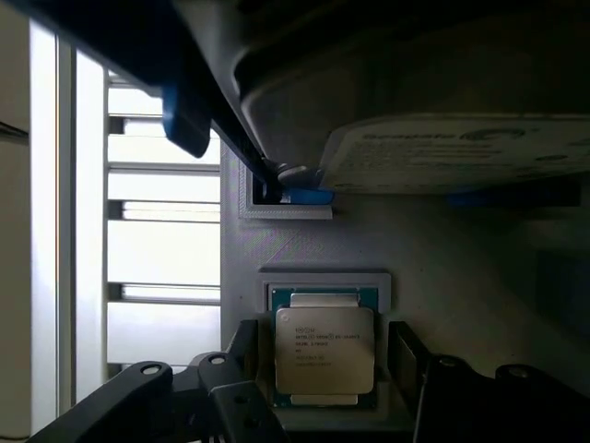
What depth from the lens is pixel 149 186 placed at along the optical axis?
0.17 m

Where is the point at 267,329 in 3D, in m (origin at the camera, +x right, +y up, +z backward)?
(-0.012, -0.045, -0.159)

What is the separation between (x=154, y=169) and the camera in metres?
0.17

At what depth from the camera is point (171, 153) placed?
16.8 centimetres

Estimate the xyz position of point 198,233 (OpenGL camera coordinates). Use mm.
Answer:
(-45, -4, -169)

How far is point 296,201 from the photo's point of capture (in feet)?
0.48

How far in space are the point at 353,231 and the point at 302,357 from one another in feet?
0.19

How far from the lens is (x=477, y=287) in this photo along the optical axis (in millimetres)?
162

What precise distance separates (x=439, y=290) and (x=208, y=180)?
0.12 metres

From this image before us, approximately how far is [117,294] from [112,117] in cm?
8.4

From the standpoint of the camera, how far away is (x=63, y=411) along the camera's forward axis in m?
0.17

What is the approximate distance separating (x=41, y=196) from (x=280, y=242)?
0.11 meters

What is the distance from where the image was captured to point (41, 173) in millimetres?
167

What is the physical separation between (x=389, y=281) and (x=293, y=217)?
5.4 centimetres

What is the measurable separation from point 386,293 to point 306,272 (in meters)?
0.04

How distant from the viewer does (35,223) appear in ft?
0.55

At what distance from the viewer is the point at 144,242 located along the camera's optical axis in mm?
171

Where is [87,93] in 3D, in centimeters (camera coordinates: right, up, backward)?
(-9.7, 6.2, -16.8)
